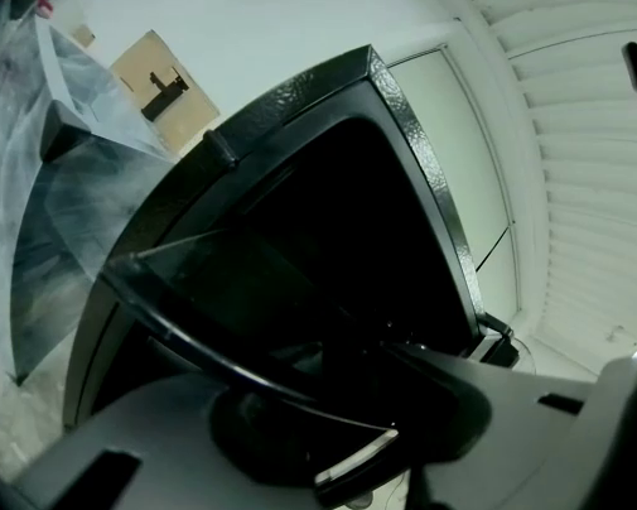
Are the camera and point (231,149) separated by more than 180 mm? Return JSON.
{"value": false}
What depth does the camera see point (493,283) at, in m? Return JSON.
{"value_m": 1.460}
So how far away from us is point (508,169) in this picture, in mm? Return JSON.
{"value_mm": 1049}
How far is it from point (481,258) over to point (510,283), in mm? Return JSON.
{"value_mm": 937}
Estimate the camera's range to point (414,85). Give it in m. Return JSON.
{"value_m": 0.828}
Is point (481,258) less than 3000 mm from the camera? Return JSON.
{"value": true}
